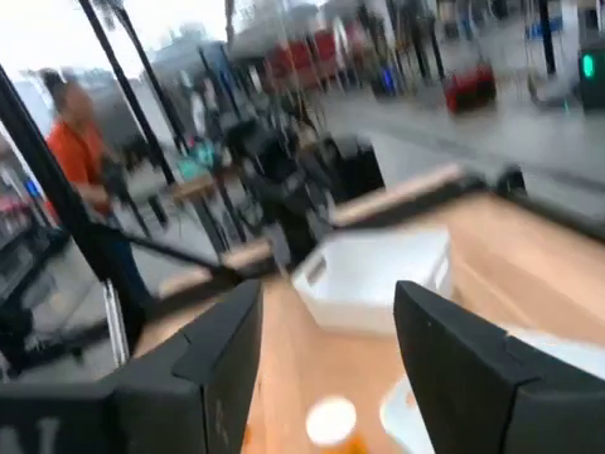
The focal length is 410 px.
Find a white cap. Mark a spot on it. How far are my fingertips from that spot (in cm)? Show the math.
Where the fingertips would meet: at (332, 297), depth ≈ 10.9 cm
White cap: at (333, 414), depth ≈ 36.1 cm
Ahead = object depth - fingertip depth = 36.1 - 10.9 = 25.2 cm
Right of the fingertips ≈ 2.5 cm
Down from the fingertips ≈ 14.7 cm
Straight-line distance = √(ahead² + right² + down²) = √(25.2² + 2.5² + 14.7²) = 29.3 cm
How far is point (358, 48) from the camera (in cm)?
468.1
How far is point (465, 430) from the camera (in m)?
0.07
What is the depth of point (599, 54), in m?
3.17
